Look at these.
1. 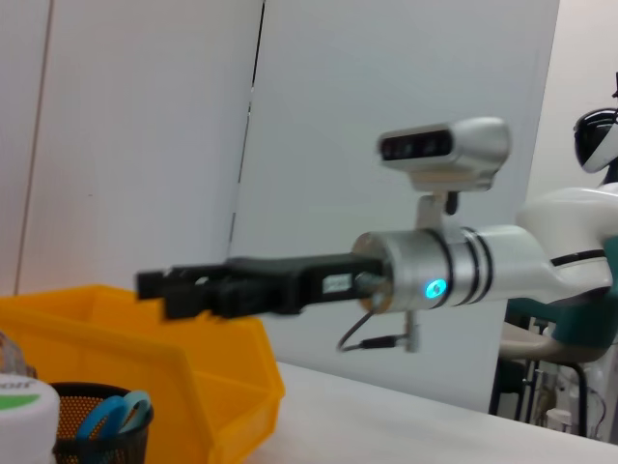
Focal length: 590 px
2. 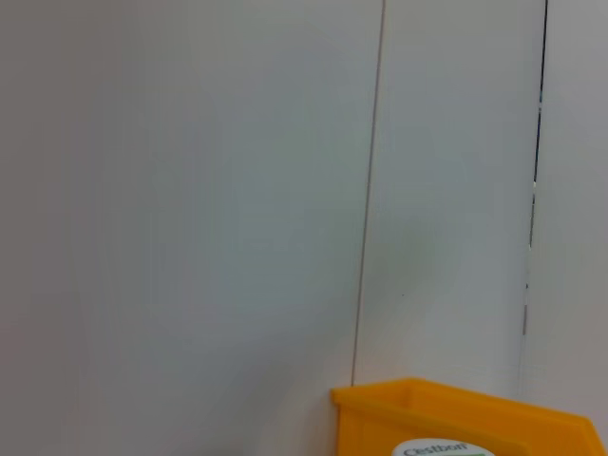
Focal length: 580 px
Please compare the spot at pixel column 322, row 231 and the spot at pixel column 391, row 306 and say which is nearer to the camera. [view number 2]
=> The spot at pixel column 322, row 231
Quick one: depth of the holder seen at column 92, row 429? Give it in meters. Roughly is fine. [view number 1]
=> 0.31 m
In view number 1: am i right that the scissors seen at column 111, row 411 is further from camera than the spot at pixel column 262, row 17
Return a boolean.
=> False
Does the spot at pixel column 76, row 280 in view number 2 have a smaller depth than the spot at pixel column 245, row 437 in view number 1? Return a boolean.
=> True
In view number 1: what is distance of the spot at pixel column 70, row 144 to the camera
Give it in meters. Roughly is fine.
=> 0.53 m
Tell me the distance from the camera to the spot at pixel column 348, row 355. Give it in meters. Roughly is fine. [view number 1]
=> 0.84 m
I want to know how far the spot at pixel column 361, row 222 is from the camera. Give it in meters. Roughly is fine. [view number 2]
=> 0.57 m
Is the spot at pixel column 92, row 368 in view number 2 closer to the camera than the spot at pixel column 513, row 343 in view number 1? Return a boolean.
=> True
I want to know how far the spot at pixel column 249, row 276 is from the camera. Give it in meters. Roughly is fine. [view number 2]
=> 0.47 m
